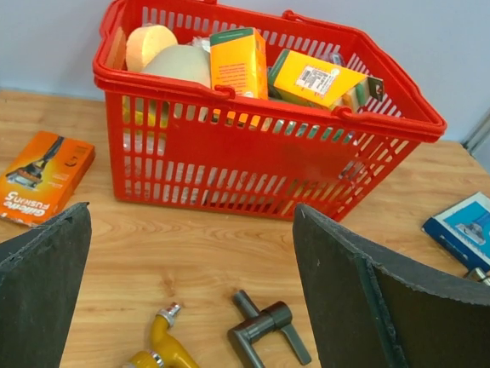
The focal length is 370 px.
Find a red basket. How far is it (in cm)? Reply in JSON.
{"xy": [196, 161], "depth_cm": 50.3}
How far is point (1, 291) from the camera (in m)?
0.079
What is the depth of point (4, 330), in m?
0.081
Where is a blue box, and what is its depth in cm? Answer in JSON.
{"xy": [480, 232], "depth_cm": 65.1}
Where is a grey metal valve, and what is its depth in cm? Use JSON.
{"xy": [264, 321], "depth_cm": 44.6}
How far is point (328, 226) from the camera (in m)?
0.116
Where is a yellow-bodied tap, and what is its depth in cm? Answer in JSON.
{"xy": [166, 347], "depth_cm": 40.2}
